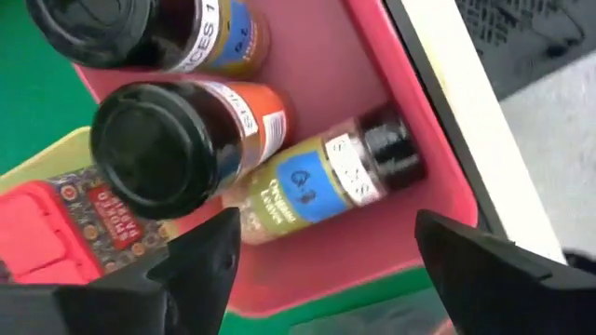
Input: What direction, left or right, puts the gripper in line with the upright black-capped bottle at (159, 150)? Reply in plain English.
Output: Left for the upright black-capped bottle at (159, 150).
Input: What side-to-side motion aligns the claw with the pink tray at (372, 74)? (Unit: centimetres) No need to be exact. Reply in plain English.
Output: Something like 3 cm to the right.
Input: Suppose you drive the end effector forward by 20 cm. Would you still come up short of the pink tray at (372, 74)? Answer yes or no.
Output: no
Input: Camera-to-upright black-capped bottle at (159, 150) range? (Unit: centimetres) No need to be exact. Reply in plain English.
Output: Estimated at 9 cm.
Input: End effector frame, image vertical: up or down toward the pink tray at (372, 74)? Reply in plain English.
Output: It's up.
